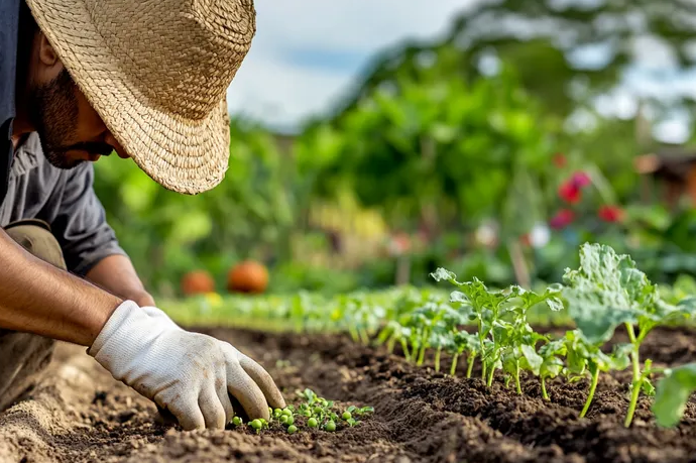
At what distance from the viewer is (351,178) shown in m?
9.11

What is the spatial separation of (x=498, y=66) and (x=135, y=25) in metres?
7.85

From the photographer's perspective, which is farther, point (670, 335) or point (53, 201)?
point (670, 335)

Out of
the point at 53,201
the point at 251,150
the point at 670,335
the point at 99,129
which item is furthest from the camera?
the point at 251,150

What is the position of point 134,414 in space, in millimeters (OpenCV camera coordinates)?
(-729, 624, 2651)

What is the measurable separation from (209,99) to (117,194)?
21.8ft

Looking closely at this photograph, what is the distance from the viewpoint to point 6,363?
2.71 m

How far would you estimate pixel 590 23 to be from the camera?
29509 mm

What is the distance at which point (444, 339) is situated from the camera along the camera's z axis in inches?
98.6

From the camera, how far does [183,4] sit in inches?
83.2

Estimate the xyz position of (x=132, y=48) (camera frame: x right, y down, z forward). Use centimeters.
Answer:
(-60, -50, 214)

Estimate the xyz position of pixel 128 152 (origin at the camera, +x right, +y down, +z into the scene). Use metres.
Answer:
(-0.60, -0.21, 2.11)

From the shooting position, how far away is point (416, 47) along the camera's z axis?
26.3 meters

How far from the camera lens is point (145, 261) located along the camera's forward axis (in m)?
8.95

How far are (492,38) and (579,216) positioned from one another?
2012cm

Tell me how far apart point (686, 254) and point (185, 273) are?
5644 mm

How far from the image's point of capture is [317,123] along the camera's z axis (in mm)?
13171

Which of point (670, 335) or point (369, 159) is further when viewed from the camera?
point (369, 159)

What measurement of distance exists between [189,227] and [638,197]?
14.4 meters

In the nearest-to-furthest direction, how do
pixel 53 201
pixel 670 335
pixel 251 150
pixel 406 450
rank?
pixel 406 450, pixel 53 201, pixel 670 335, pixel 251 150

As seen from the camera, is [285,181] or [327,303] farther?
[285,181]

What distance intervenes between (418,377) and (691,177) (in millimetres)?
14533

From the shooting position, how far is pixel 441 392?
7.43 ft
